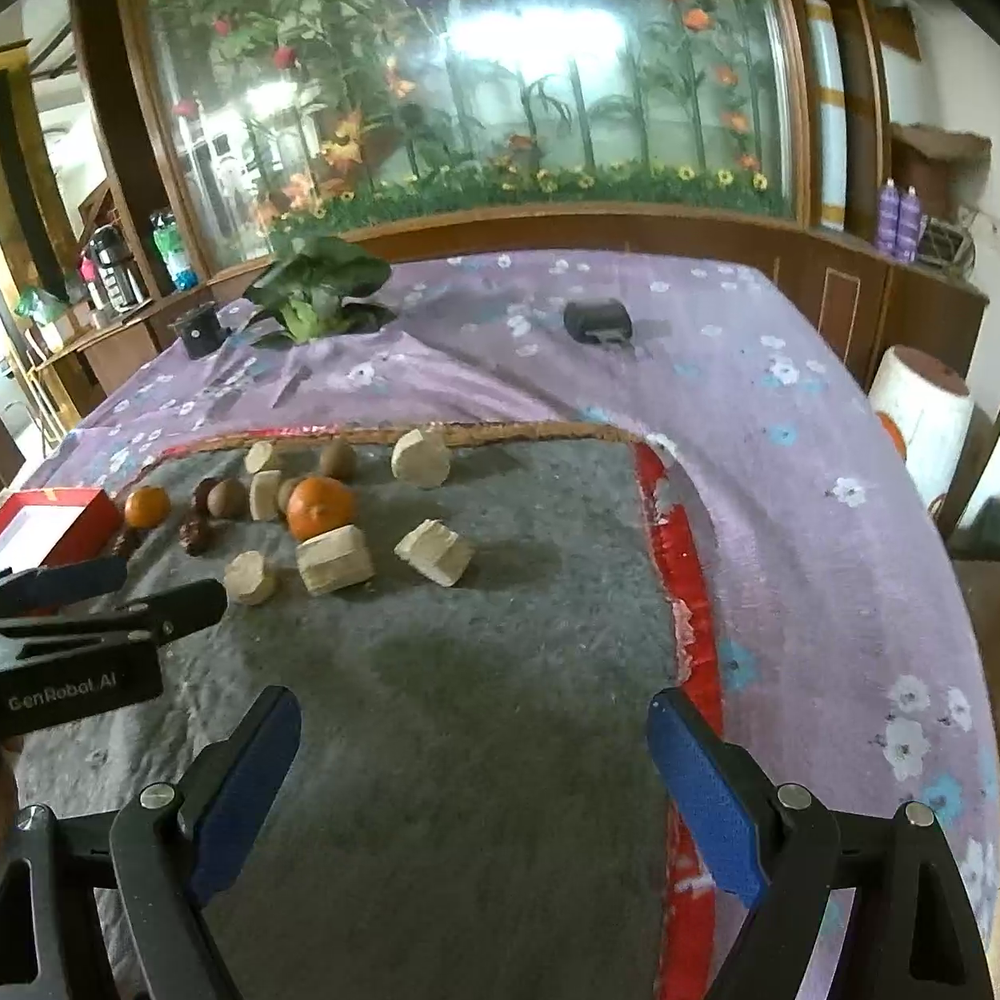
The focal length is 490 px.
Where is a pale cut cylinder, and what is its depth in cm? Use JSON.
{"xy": [430, 547], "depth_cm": 19.8}
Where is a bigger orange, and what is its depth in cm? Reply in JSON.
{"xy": [320, 504], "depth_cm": 22.4}
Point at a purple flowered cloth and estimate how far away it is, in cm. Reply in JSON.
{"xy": [853, 681], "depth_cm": 14.7}
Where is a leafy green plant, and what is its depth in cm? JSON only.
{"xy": [306, 287], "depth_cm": 41.2}
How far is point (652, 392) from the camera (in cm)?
29.9
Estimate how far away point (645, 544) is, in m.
0.207
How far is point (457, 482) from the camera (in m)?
0.258
